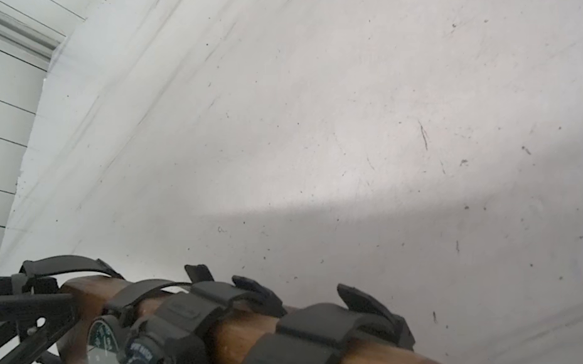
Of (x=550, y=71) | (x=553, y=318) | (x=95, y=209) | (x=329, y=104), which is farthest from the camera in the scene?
(x=95, y=209)

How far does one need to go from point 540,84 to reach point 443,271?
0.301 ft

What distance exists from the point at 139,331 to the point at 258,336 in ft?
0.178

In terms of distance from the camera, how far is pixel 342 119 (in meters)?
0.264

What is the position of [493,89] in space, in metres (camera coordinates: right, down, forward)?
(0.100, -0.042, 0.198)

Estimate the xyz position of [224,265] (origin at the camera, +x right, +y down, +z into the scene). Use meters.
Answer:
(-0.046, 0.057, 0.307)

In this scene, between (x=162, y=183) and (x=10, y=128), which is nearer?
(x=162, y=183)

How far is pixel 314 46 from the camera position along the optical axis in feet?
1.004

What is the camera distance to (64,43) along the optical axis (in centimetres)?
77.8

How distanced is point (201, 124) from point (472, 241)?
0.267 metres

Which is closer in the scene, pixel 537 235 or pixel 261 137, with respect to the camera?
pixel 537 235

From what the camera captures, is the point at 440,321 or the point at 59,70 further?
the point at 59,70

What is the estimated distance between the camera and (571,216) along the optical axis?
15.8cm

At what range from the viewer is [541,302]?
15.8 cm

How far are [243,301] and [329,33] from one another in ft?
0.652

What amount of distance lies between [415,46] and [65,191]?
494 millimetres

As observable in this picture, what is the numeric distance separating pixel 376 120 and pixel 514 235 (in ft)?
0.336

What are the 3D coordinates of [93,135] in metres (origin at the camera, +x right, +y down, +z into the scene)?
(-0.243, -0.053, 0.562)

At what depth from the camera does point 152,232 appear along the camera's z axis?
1.292 feet

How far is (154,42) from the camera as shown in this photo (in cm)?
51.2

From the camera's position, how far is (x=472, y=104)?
204mm

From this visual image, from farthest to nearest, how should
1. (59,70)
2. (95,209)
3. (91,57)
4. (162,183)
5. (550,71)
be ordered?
(59,70)
(91,57)
(95,209)
(162,183)
(550,71)

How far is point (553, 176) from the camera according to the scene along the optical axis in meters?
0.167
